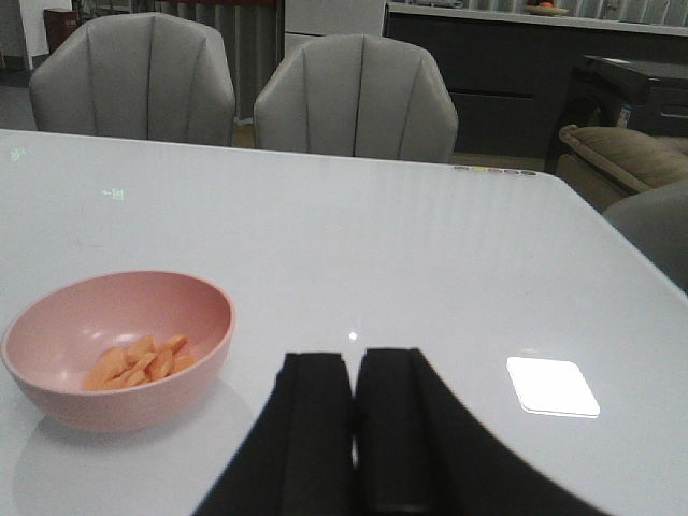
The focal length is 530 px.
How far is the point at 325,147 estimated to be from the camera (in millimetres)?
1343

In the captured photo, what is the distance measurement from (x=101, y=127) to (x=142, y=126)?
0.097 metres

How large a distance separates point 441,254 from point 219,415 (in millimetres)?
335

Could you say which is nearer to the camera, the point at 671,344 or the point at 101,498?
the point at 101,498

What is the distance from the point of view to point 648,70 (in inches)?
69.03

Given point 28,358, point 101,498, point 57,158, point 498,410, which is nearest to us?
point 101,498

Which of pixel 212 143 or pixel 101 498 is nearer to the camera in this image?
pixel 101 498

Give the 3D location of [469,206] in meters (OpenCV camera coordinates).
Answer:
(0.182, -0.055, 0.751)

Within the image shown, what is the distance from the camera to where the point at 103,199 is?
674mm

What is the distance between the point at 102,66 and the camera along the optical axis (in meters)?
1.316

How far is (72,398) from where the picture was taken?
285mm

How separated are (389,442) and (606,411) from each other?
0.373 meters

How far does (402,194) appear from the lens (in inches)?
30.77

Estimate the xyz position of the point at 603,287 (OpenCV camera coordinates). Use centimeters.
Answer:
(27.8, 4.4, 56.5)

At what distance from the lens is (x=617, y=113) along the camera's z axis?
1753mm

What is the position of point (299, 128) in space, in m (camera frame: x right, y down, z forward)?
(-0.101, -0.286, 1.294)

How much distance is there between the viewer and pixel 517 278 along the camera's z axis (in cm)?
56.8

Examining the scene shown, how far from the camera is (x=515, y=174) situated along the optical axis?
90.8 centimetres

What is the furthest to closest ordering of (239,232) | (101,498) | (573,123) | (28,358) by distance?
(573,123) > (239,232) > (28,358) > (101,498)

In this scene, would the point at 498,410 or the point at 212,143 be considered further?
the point at 212,143

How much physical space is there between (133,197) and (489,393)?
0.509m

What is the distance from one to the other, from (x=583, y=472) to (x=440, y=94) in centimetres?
103.2

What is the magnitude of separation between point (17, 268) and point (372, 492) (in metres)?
0.531
